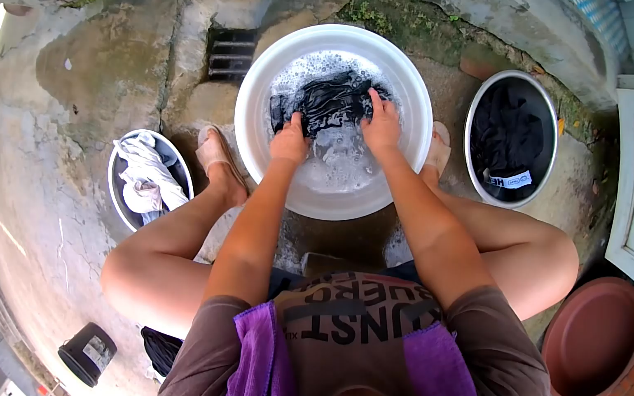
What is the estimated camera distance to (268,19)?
0.593m

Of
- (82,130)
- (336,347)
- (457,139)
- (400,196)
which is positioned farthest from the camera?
(82,130)

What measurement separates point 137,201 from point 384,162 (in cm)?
69.2

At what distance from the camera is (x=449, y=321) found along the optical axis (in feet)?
0.756

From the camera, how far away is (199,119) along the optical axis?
69.3 centimetres

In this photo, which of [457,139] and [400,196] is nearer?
[400,196]

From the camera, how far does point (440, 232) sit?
1.083ft

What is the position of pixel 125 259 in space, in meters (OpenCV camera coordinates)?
(-0.291, 0.099, 0.299)

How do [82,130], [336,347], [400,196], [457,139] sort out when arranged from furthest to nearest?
[82,130] > [457,139] > [400,196] > [336,347]

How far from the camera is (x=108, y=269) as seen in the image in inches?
10.99

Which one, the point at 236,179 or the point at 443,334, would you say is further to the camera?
the point at 236,179

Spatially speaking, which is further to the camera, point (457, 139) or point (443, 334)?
point (457, 139)

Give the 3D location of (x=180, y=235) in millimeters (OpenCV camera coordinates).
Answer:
(-257, 73, 429)

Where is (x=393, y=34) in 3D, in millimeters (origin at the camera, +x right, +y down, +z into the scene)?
(204, -427, 546)

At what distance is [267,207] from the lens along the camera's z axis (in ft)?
1.306

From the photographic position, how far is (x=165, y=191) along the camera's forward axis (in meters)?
0.649

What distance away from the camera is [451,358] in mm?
152

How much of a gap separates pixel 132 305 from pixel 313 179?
0.454 m

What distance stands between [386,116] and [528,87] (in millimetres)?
535

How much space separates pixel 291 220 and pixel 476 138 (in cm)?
58.1

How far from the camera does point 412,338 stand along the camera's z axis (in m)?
0.166

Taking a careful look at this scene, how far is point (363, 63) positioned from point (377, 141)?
0.184m

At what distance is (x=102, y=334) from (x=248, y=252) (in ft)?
5.207
